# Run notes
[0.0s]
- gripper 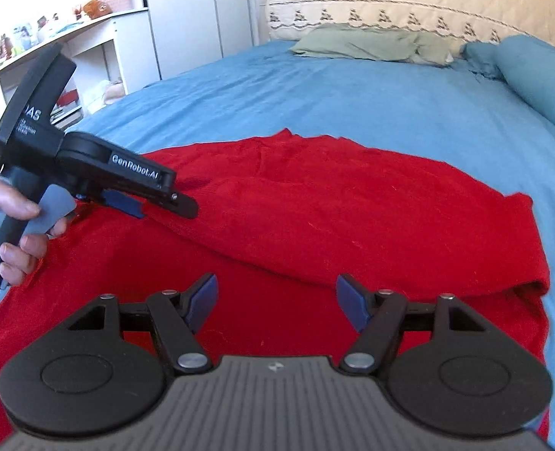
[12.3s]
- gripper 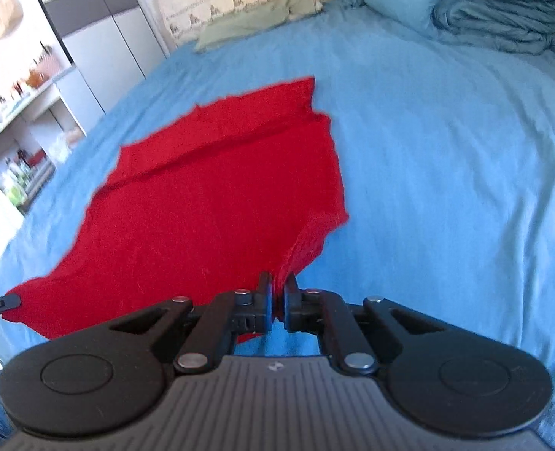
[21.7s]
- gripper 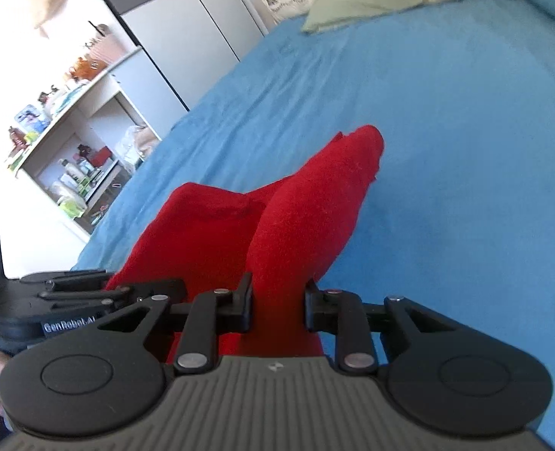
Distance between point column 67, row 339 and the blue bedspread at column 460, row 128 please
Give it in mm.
Approximately 395 millimetres
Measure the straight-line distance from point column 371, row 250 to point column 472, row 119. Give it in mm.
Approximately 230 millimetres
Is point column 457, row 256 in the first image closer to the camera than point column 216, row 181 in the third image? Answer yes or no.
Yes
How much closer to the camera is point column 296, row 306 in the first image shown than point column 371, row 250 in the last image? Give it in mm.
75 millimetres
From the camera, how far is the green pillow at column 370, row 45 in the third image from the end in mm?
Approximately 886 millimetres
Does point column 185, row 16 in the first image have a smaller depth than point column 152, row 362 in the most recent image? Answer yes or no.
No
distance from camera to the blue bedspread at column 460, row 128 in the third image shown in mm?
Approximately 285 millimetres
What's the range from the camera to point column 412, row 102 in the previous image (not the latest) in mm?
Approximately 365 millimetres
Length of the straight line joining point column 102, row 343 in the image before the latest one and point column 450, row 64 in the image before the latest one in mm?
Approximately 606 millimetres
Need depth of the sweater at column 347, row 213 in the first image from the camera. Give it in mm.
Approximately 238 millimetres
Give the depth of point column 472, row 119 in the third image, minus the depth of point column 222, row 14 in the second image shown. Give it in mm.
-1086 millimetres
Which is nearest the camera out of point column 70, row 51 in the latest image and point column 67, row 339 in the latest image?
Point column 67, row 339 in the latest image
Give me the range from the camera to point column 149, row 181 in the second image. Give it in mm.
Approximately 449 millimetres
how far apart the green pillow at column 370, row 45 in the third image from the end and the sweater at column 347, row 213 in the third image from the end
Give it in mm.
Approximately 980 millimetres
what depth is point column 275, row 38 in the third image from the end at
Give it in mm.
Approximately 1390 millimetres
